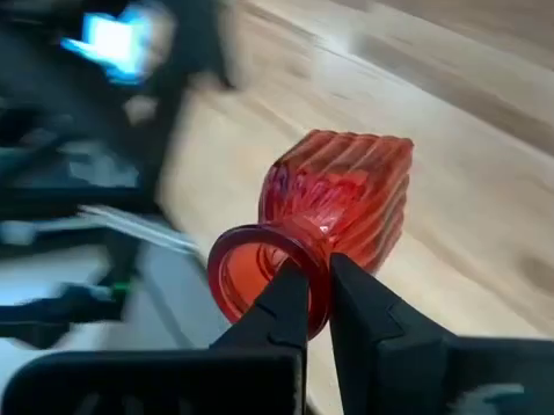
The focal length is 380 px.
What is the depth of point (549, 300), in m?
0.239
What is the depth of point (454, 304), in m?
0.282
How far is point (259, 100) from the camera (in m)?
0.418
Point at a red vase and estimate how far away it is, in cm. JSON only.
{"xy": [332, 202], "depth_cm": 12.2}
